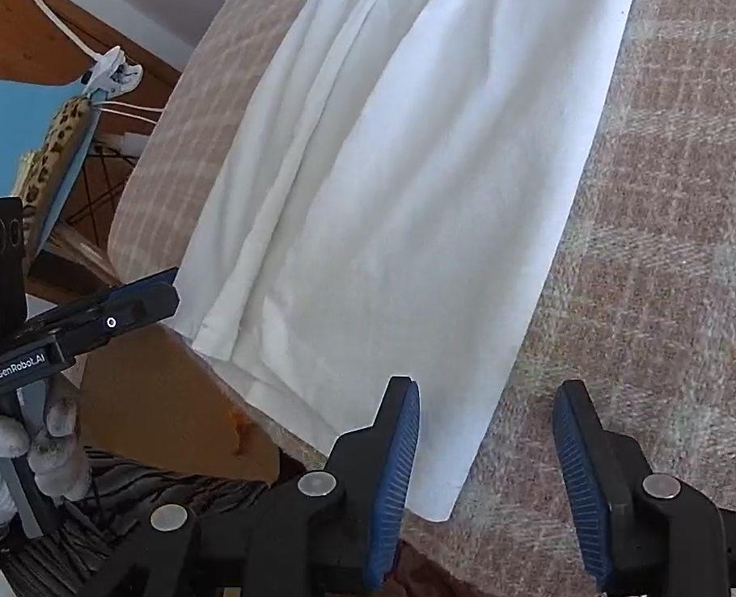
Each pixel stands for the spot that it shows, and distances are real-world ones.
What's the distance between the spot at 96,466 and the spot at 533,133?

About 46.7 centimeters.

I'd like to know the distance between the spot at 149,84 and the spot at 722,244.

About 176.9 centimeters apart.

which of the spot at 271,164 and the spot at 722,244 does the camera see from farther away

The spot at 271,164 is farther.

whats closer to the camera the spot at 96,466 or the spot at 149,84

The spot at 96,466 is nearer.

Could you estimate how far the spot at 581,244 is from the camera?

I'd say 12.2 centimeters.

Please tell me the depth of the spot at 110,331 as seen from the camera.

Its depth is about 24.1 centimeters.

